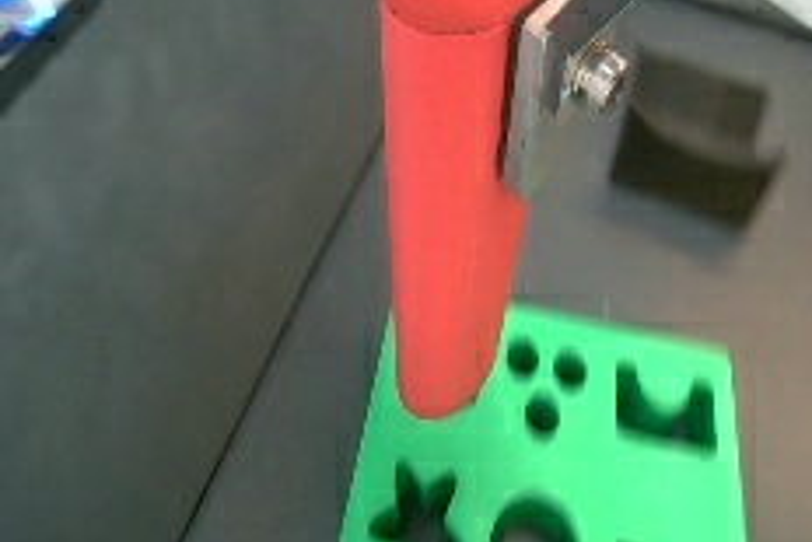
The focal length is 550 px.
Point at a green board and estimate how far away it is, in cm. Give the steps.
Location: (610, 449)
Edges: (355, 482), (740, 482)
Span in the image = 740 − 355 = 385 px
Actual span ≈ 23.1 cm
Distance from the camera = focal length × actual span / span in the image = 550 × 23.1 / 385 = 33.0 cm
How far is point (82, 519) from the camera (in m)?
0.325
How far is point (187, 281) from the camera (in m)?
0.383
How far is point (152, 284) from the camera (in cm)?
36.7
